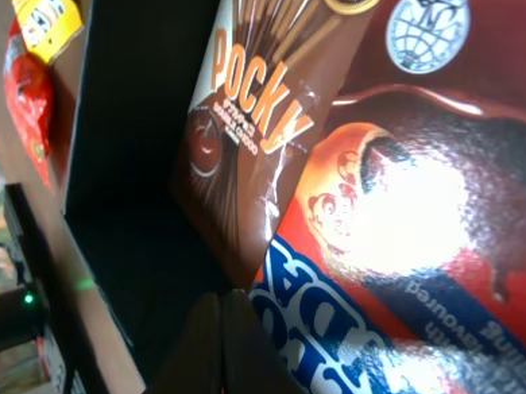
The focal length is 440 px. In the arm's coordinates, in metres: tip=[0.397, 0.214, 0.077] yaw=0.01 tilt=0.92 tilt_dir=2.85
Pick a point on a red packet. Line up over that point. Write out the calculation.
Red packet: at (24, 73)
Going straight down, the gripper lands at: (369, 259)
Error right in the image ≈ -0.409 m
Error up in the image ≈ 0.059 m
Image right, in the arm's axes = (cos(yaw), sin(yaw)) = (cos(0.01), sin(0.01)) = (1.000, 0.010)
Image up, in the arm's axes = (-sin(yaw), cos(yaw)) = (-0.010, 1.000)
Move = error right * image right + error up * image up = -0.409 * (1.000, 0.010) + 0.059 * (-0.010, 1.000) = (-0.410, 0.055) m
New position = tip + move = (0.397, 0.214) + (-0.410, 0.055) = (-0.013, 0.269) m
Distance to move = sqrt((-0.410)^2 + 0.055^2) = 0.414 m
Lined up before moving (within 0.02 m)? 0.414 >= 0.02, so no
